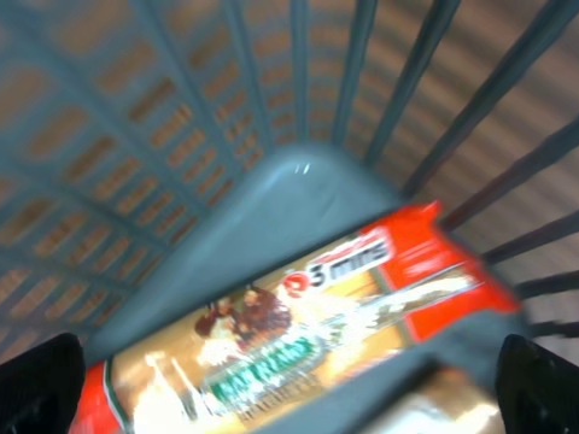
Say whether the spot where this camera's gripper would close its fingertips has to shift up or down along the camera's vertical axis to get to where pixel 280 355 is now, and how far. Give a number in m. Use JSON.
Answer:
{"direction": "down", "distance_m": 0.051}

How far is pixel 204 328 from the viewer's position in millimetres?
249

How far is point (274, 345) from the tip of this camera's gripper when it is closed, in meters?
0.153

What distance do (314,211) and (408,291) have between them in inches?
3.62

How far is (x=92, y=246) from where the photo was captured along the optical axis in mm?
206

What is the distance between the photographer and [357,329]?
0.242 m

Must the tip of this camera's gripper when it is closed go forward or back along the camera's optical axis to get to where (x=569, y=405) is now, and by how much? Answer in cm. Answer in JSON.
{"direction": "back", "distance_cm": 2.9}

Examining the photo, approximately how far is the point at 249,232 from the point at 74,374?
20.6 cm

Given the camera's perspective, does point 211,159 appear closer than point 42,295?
No

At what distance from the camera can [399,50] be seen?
0.186 metres

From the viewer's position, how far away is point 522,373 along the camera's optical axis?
7.9cm

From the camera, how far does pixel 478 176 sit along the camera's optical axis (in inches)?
8.41

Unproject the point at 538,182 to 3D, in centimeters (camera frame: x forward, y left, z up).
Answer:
(18.6, -11.8, 1.6)

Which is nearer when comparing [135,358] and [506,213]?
[506,213]

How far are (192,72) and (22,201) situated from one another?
0.089 meters

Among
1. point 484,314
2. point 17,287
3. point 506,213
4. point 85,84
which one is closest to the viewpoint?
point 85,84

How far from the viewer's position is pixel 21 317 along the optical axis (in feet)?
0.650

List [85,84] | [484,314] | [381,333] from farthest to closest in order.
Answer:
[484,314]
[381,333]
[85,84]

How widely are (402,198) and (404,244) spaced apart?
45mm

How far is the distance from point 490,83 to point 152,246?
0.683 ft

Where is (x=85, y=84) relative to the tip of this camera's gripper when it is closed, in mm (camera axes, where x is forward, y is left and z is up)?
(46, 72, 82)

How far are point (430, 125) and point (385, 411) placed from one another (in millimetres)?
178

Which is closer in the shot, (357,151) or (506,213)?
(506,213)

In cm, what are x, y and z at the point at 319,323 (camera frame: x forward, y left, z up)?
(24.3, -1.8, -6.6)

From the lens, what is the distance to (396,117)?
226mm

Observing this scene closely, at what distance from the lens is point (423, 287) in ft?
0.797

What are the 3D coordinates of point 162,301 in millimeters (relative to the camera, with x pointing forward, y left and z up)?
(284, 93, -62)
